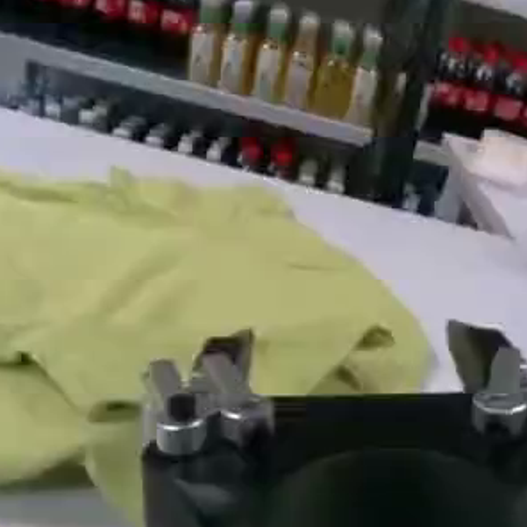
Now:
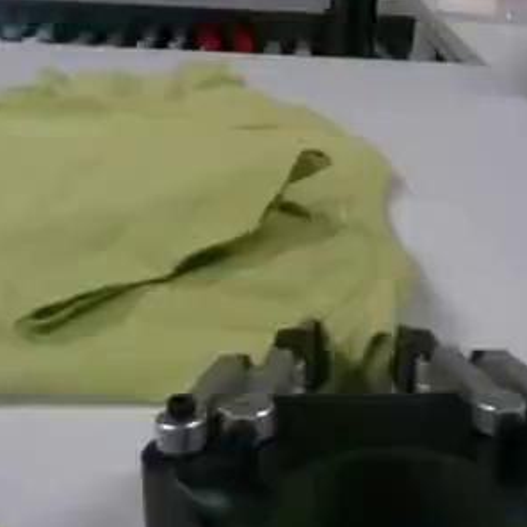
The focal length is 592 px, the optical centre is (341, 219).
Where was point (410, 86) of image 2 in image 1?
[442, 248]
